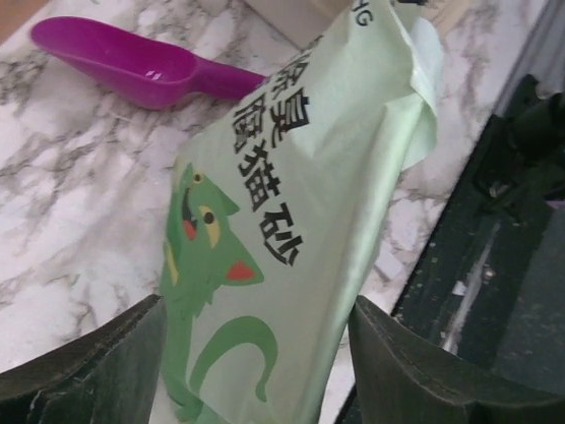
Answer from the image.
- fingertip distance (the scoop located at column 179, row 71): 28.6 cm
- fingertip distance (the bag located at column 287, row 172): 6.1 cm
